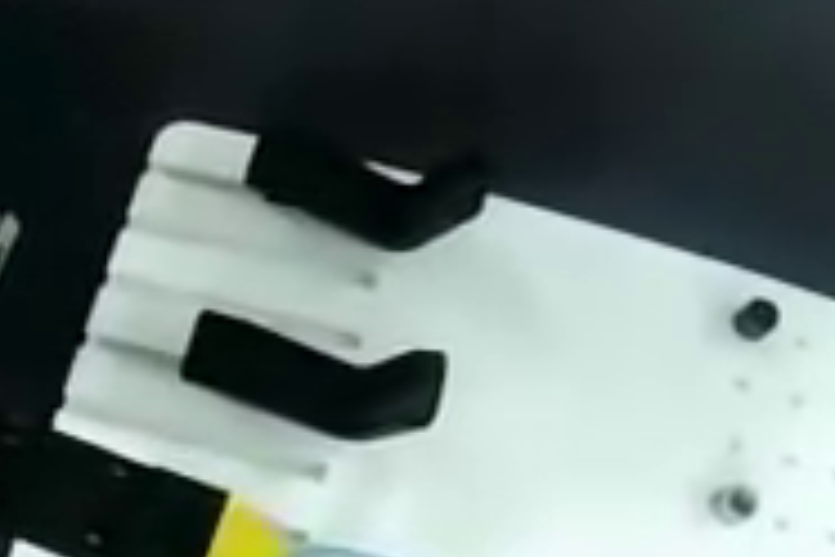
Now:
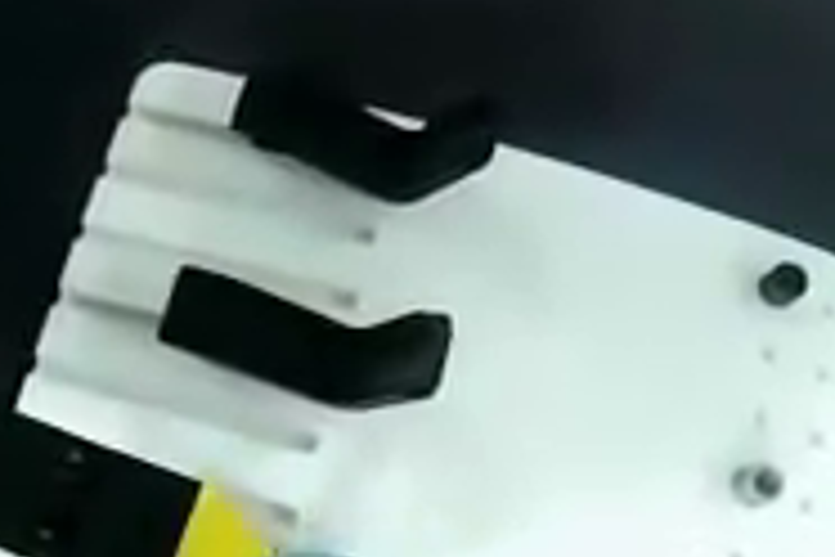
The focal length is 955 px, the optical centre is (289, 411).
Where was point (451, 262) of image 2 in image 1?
[446, 304]
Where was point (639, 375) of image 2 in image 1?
[622, 405]
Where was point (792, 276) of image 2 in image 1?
[764, 311]
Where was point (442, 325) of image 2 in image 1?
[438, 362]
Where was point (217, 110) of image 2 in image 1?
[231, 166]
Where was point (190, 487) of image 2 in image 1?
[219, 497]
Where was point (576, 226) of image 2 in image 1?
[563, 269]
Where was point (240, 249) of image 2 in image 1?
[253, 294]
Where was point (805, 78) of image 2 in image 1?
[778, 125]
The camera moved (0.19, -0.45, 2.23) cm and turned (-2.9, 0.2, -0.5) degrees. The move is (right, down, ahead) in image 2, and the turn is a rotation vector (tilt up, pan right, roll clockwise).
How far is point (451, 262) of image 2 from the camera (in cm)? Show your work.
In image 1: (446, 304)
Lens distortion: small
Corrected for the turn = (446, 304) rotated by (2.9, -0.2, 0.5) degrees = (445, 256)
Parallax in x = 445 - 451 = -6 px, too small to triangulate
Estimated depth ≈ 25.6 cm
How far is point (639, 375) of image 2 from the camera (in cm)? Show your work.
In image 1: (622, 405)
Lens distortion: too large to triangulate
Estimated depth ≈ 25.0 cm
